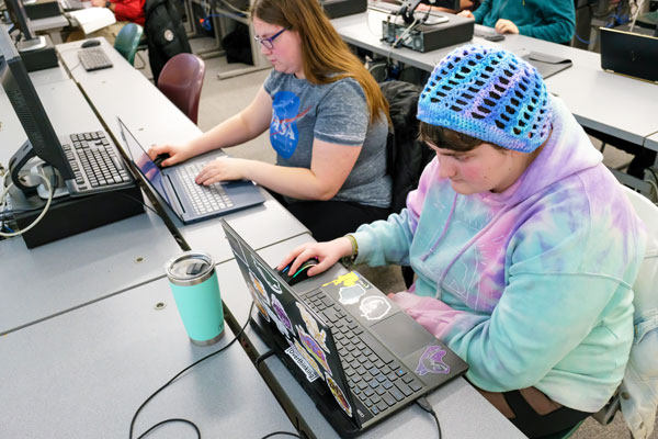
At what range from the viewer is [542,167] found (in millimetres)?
836

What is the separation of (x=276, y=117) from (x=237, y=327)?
33.0 inches

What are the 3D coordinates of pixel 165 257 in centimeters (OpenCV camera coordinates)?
(-40, 9, 124)

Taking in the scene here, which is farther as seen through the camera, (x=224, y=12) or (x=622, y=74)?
(x=224, y=12)

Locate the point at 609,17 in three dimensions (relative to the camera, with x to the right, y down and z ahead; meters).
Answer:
(2.28, -1.65, 4.12)

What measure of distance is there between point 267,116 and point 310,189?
1.56 feet

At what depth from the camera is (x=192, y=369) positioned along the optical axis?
3.06 ft

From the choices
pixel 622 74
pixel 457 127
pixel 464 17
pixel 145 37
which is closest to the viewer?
pixel 457 127

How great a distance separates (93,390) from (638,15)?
13.4 feet

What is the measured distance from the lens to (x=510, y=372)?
0.87 m

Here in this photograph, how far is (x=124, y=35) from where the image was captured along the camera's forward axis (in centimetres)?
314

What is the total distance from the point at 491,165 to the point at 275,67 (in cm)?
92

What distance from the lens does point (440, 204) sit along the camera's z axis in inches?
42.8

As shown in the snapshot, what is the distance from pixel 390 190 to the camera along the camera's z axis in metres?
1.65

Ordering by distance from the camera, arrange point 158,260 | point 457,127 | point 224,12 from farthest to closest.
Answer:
1. point 224,12
2. point 158,260
3. point 457,127

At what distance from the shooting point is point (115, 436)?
32.3 inches

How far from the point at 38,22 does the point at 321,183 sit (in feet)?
9.72

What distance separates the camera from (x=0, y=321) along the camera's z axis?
42.3 inches

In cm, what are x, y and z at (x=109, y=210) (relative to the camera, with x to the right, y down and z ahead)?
(-59, -2, 135)

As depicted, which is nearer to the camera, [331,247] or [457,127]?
[457,127]

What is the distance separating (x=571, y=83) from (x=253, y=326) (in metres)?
1.78

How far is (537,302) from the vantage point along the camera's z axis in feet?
2.68

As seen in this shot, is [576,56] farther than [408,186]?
Yes
